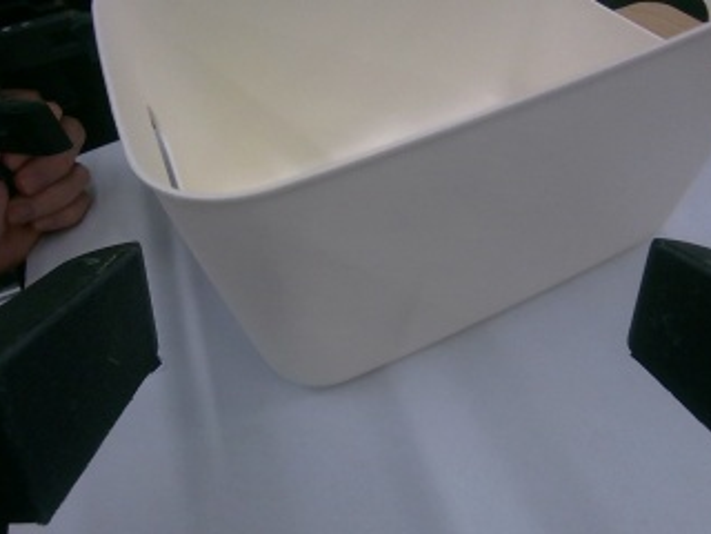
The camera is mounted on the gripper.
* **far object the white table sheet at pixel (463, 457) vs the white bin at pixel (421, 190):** white table sheet
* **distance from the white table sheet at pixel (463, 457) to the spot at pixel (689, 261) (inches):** 7
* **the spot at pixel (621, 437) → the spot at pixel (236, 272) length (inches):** 7
